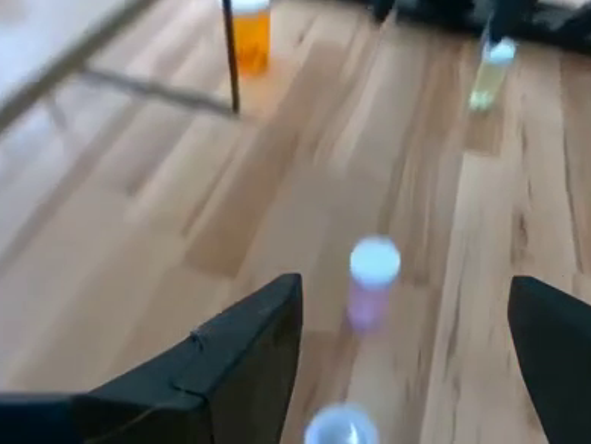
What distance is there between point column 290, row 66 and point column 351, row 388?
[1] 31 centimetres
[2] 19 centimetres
1
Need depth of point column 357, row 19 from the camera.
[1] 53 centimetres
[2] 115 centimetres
1
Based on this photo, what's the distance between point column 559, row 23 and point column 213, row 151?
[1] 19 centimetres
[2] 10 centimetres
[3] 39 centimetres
3
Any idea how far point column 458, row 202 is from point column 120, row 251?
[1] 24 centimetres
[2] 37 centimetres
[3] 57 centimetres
1
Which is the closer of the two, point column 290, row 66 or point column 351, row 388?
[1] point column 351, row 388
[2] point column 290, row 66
1
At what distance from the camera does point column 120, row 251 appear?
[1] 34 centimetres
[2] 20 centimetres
1
